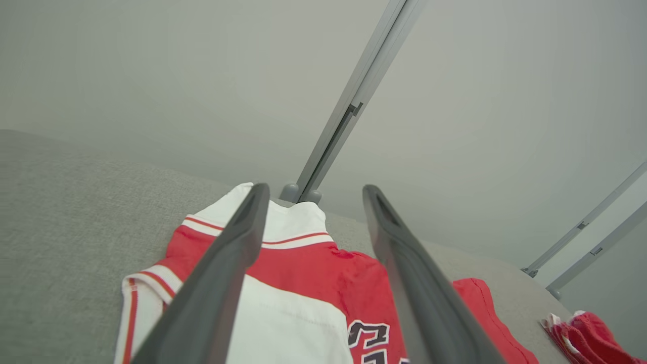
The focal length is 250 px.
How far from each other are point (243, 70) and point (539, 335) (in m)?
0.679

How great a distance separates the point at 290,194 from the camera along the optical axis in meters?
0.672

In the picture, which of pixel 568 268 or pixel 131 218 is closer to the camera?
pixel 131 218

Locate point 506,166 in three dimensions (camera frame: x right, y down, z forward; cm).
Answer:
(55.2, -2.5, 73.3)

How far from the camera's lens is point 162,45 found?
0.459 metres

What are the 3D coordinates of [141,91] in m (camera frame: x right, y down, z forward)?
(-0.370, -0.169, 0.493)

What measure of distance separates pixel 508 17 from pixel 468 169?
386 mm

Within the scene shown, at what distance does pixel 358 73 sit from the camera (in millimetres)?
546

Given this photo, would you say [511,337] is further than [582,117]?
No

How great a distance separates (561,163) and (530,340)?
0.690 m

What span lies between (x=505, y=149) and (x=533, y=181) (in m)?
0.192

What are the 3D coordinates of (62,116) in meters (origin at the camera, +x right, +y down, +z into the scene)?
(-0.544, -0.122, 0.490)

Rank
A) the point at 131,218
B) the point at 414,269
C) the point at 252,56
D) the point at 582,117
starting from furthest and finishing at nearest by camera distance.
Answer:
1. the point at 582,117
2. the point at 252,56
3. the point at 131,218
4. the point at 414,269

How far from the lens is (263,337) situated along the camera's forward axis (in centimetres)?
17.9

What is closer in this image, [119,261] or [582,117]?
[119,261]

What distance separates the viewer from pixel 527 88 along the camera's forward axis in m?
0.620

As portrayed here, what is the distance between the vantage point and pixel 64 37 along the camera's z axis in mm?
424

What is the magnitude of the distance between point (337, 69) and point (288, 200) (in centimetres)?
35.5

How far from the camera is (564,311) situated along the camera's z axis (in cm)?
48.4

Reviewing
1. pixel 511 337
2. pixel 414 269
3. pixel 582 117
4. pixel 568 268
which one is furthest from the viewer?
pixel 568 268

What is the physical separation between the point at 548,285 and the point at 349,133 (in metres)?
1.046

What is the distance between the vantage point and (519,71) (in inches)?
23.39

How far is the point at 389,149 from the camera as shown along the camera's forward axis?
0.658 metres
